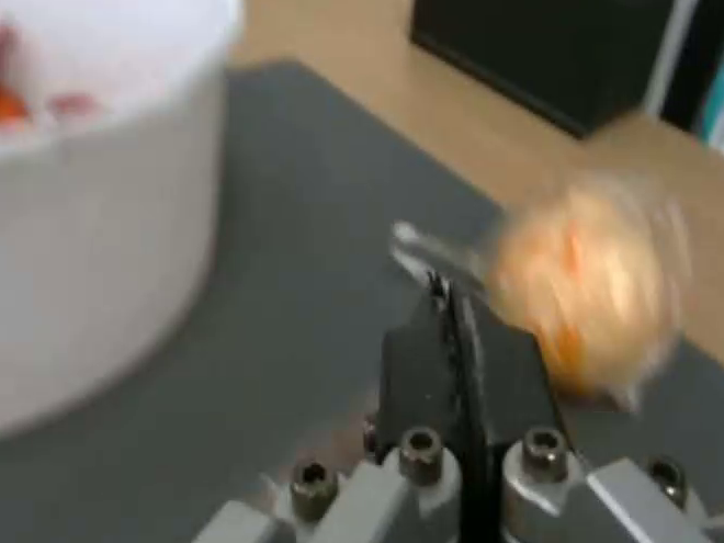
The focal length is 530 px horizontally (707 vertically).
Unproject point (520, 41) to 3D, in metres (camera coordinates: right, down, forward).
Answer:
(0.134, -0.145, 0.449)

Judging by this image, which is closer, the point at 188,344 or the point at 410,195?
the point at 188,344

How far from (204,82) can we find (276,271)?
0.101 metres

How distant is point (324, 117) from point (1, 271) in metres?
0.272

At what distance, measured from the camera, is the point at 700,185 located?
0.400 meters

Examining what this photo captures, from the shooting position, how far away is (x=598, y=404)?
23.6 centimetres

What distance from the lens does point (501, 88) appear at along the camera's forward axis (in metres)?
0.474

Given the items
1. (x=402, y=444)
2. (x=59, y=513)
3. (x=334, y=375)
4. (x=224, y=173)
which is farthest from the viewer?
(x=224, y=173)

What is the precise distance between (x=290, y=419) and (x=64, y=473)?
0.081m

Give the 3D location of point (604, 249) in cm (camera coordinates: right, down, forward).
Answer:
(10.1, -0.7, 21.6)

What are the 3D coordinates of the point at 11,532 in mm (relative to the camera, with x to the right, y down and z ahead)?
(-115, 65, 181)

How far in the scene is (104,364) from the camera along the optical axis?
210 millimetres

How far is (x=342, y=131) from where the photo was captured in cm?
39.4

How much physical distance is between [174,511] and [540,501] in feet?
0.477

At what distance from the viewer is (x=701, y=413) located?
0.236 meters

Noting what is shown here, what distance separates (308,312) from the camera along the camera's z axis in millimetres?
262

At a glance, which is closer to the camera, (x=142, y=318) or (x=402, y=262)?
(x=142, y=318)

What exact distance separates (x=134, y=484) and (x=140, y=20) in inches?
7.53

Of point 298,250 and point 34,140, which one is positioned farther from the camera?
point 298,250

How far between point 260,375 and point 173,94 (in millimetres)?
96

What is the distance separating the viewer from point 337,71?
1.562 feet

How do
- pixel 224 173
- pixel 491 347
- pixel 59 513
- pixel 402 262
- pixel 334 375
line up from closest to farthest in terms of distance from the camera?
pixel 491 347, pixel 59 513, pixel 334 375, pixel 402 262, pixel 224 173

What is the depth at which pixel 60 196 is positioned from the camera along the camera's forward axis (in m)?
0.160
